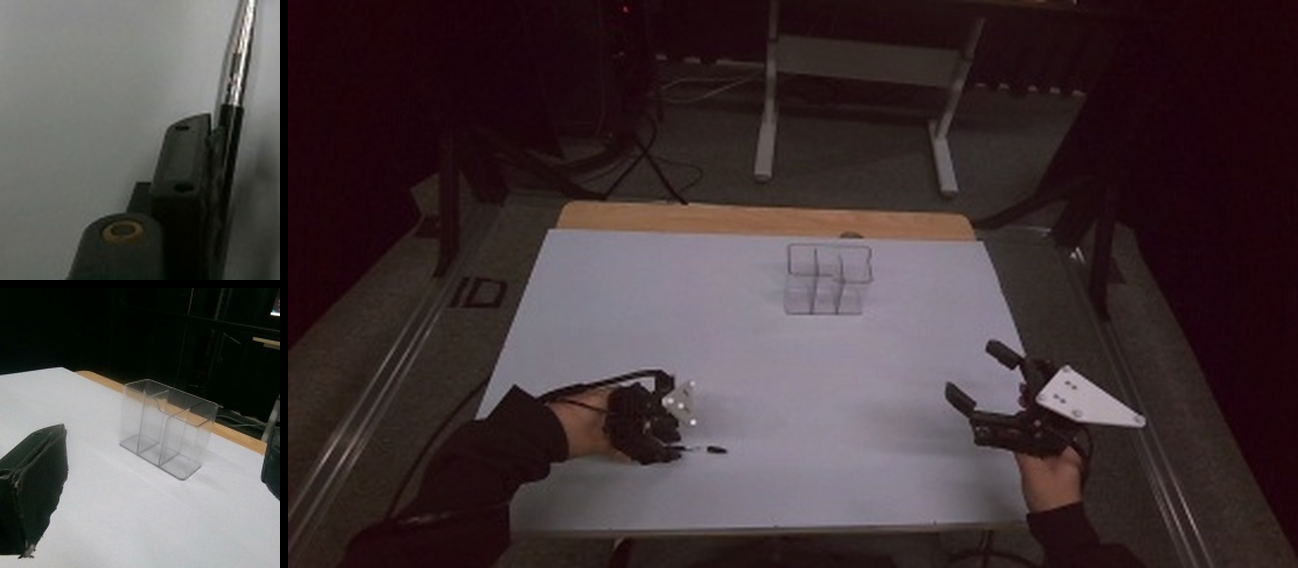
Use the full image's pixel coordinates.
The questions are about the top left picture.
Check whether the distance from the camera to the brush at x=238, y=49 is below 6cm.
No.
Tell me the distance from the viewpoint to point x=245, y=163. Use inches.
4.7
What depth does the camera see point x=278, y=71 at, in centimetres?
11.9
